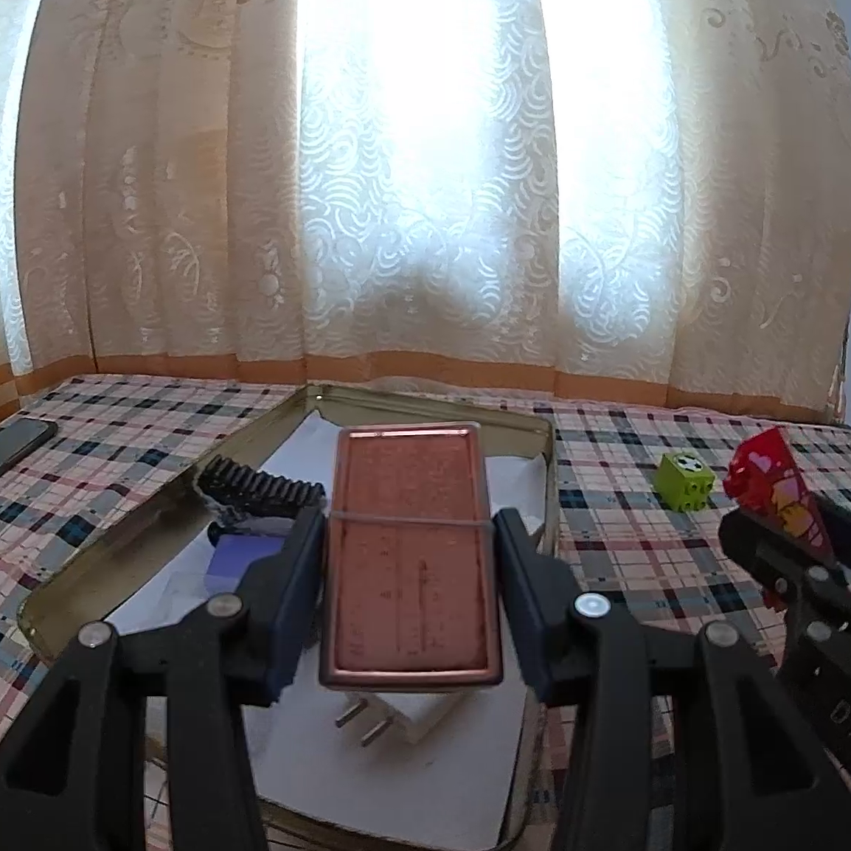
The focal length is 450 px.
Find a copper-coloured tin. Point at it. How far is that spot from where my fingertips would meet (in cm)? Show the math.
Where the fingertips would meet: at (407, 524), depth ≈ 13.1 cm
Copper-coloured tin: at (411, 559), depth ≈ 10.4 cm
Ahead = object depth − fingertip depth = 10.4 − 13.1 = -2.7 cm
Right of the fingertips ≈ 0.1 cm
Down from the fingertips ≈ 0.2 cm
Straight-line distance = √(ahead² + right² + down²) = √((-2.7)² + 0.1² + 0.2²) = 2.7 cm
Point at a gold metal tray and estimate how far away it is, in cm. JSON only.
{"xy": [127, 552], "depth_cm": 18.1}
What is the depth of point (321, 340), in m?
0.474
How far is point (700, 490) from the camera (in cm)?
28.2
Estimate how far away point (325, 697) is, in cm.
15.4
